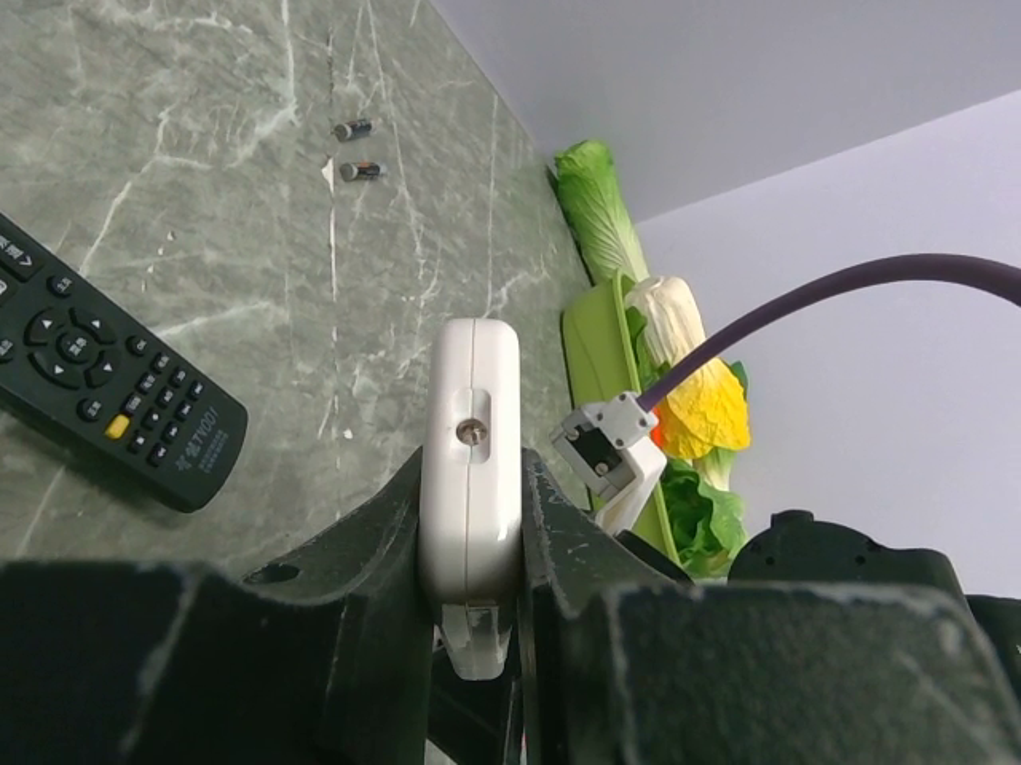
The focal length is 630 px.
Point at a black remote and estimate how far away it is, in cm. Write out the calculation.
Location: (90, 378)
Endpoints: (44, 434), (135, 321)
Size in pixels = √((135 − 44)² + (434 − 321)²) = 145 px
Real size ≈ 4.6 cm
Depth = focal length × real size / size in pixels = 630 × 4.6 / 145 = 20.0 cm
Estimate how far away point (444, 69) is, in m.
0.588
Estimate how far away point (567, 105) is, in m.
0.769
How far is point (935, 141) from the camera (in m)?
0.825
